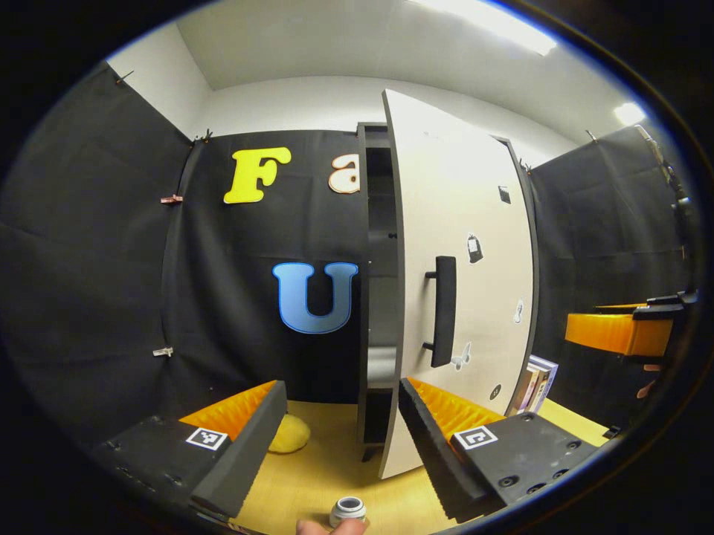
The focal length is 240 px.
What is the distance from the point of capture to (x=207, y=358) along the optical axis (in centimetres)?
76.4

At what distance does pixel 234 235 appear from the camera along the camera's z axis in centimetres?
82.0

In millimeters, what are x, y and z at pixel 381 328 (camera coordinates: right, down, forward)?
(78, 209, 701)

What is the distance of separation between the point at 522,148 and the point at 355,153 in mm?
996

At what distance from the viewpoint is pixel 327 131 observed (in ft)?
2.991

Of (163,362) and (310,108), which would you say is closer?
(163,362)

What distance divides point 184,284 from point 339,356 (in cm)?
68.3

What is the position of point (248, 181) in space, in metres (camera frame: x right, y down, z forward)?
(-0.434, -0.401, 0.839)

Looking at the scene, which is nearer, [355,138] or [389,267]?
[389,267]

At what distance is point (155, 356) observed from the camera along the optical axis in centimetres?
58.1

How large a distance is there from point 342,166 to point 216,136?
65.8 centimetres

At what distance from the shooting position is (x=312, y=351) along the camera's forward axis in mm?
826

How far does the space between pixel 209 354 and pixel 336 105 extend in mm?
1418

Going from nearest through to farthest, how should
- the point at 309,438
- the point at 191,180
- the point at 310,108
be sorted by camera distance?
the point at 309,438 < the point at 191,180 < the point at 310,108

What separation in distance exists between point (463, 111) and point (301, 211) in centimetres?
112.3

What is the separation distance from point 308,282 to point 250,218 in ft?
1.189

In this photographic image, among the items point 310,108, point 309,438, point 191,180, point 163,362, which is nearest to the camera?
point 309,438

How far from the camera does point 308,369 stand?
821 mm

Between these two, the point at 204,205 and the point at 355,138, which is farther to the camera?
the point at 355,138

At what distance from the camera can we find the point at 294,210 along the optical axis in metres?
0.857

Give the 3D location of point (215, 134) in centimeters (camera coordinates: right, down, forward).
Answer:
(-68.7, -76.0, 85.3)

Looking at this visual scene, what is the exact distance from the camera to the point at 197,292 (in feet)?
2.521

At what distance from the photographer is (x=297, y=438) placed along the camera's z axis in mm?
472
